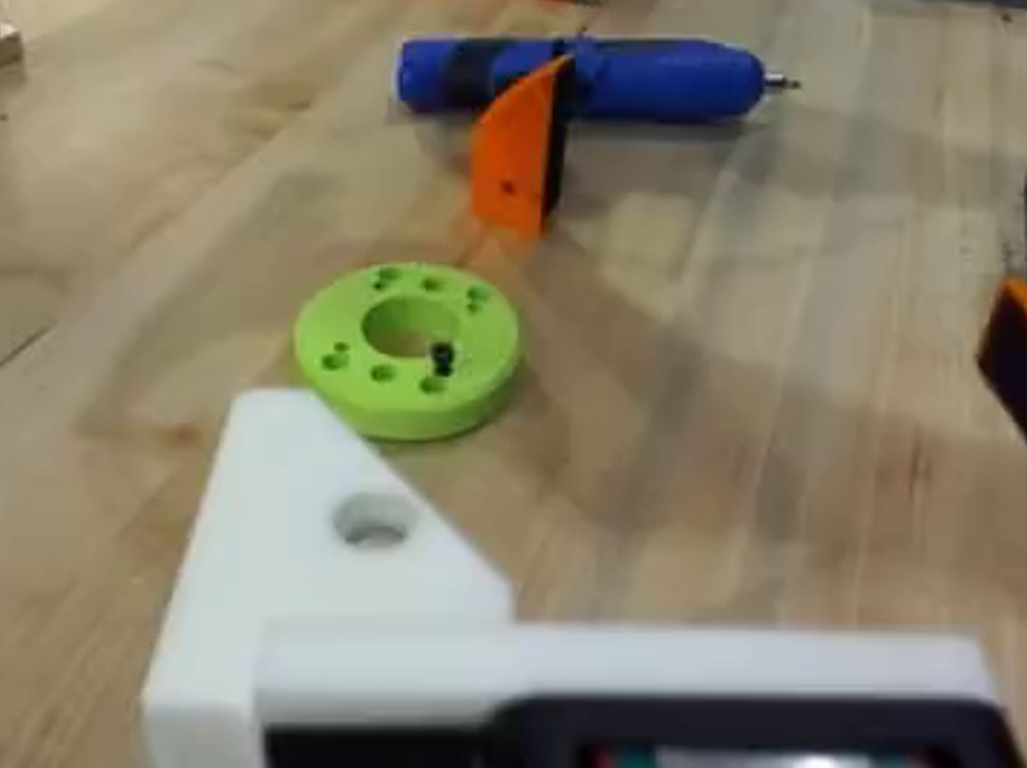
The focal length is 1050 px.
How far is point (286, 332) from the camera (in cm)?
43.0
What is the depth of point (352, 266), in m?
0.470
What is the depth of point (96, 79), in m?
0.595
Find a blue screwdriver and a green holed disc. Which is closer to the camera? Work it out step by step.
Blue screwdriver: at (648, 79), depth ≈ 56.9 cm
Green holed disc: at (407, 332), depth ≈ 42.6 cm
Comparison: 42.6 < 56.9
Closer to the camera: green holed disc
